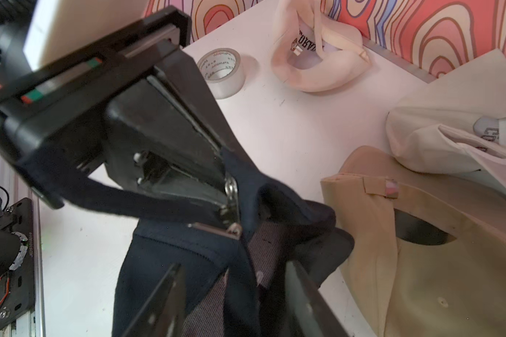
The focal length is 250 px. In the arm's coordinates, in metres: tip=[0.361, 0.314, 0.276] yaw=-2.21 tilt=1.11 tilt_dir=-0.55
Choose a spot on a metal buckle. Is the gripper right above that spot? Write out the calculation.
Metal buckle: pixel (231, 195)
Spot straight below the gripper: (275, 313)
Gap right in the picture ≈ -0.001 m
Gap up in the picture ≈ 0.024 m
Picture right, in the arm's axes = (cos(yaw), sin(yaw)) = (cos(-2.21), sin(-2.21)) = (-0.597, -0.803)
Picture up, in the arm's axes = (-sin(yaw), cos(yaw)) = (0.803, -0.597)
Move = gap right × picture right + gap up × picture up = -0.001 × (-0.597, -0.803) + 0.024 × (0.803, -0.597) = (0.020, -0.014) m
New position = tip + move = (0.361, 0.314) + (0.020, -0.014) = (0.381, 0.300) m
Distance to move = √(0.020² + (-0.014)²) = 0.024 m
Lined up (within 0.02 m)? 0.024 ≥ 0.02, so no
